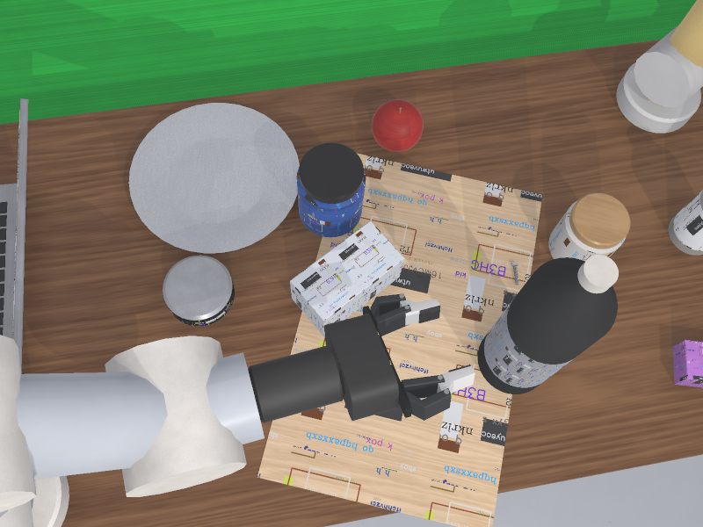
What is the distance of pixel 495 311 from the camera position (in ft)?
3.076

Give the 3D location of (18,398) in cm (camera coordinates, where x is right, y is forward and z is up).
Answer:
(-23.4, 51.4, -9.5)

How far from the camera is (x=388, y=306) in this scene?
0.711 metres

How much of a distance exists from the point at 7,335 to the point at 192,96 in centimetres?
52.7

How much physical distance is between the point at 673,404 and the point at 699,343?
0.081 meters

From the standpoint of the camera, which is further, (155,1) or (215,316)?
(155,1)

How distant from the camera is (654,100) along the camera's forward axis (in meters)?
0.999

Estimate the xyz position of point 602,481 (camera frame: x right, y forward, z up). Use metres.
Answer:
(0.552, 1.611, -0.480)

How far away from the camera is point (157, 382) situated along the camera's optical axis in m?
0.598

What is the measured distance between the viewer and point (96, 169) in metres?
0.991

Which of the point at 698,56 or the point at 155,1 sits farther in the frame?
the point at 155,1

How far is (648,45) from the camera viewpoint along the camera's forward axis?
1103 millimetres

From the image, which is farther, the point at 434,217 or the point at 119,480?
the point at 434,217

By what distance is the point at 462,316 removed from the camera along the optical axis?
0.933 metres

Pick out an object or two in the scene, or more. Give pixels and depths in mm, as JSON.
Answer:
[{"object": "box", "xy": [346, 277], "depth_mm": 875}, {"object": "bottle", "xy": [549, 322], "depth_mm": 678}, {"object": "plate", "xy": [213, 177], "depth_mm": 989}, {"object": "jar", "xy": [590, 227], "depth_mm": 881}]

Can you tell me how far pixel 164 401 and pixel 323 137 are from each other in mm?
530

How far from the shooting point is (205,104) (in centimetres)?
101.4

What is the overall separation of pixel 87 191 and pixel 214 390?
48.3 centimetres
